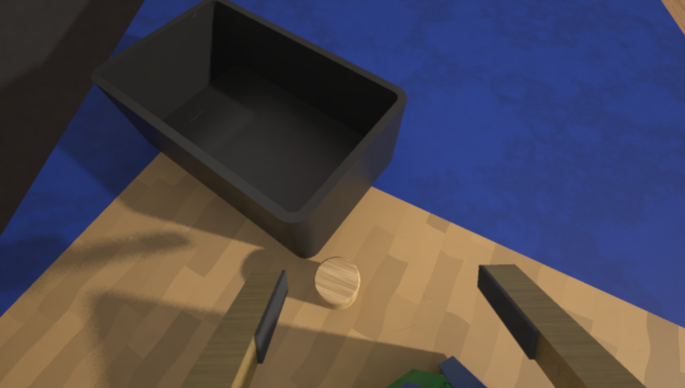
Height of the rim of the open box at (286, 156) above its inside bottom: 65 mm
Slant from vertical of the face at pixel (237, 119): 90 degrees
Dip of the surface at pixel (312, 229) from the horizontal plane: 90 degrees
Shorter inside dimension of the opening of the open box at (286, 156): 112 mm
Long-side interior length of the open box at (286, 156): 187 mm
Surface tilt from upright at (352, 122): 0 degrees
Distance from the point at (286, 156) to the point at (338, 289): 127 mm
